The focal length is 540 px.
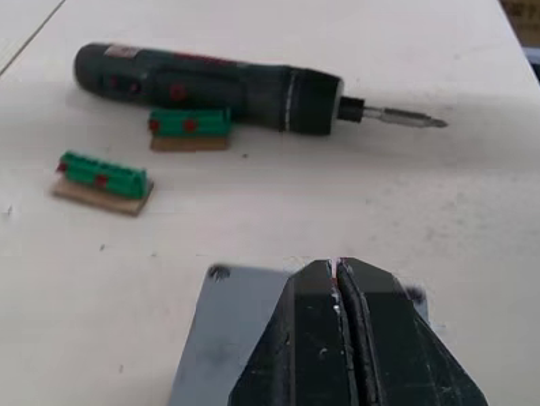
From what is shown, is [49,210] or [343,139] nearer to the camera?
[49,210]

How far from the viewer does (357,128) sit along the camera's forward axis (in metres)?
0.354

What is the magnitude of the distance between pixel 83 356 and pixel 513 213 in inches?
9.34

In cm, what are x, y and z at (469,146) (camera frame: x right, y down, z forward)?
(13.0, -3.7, 34.8)

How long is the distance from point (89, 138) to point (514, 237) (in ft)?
0.825

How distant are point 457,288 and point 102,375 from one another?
16.6 centimetres

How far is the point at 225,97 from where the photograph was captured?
32.9cm

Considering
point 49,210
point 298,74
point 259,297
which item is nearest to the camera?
point 259,297

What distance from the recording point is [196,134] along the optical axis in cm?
32.5

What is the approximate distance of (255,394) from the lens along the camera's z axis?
6.4cm

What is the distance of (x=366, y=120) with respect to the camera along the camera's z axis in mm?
361

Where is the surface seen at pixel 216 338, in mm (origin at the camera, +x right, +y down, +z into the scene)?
(-17, 42, 166)

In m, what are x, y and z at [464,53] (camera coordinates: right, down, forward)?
(0.162, -0.124, 0.449)

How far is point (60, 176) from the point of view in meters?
0.300

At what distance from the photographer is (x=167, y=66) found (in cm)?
33.3

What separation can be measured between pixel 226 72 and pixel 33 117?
0.124 m

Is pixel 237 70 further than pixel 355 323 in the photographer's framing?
Yes

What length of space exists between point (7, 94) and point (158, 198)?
0.146 meters

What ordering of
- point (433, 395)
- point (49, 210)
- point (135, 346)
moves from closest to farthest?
1. point (433, 395)
2. point (135, 346)
3. point (49, 210)

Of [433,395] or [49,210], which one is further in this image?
[49,210]

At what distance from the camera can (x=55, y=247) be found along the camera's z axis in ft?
0.857

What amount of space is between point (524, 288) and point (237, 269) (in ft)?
0.509

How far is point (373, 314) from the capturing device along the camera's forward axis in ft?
0.233
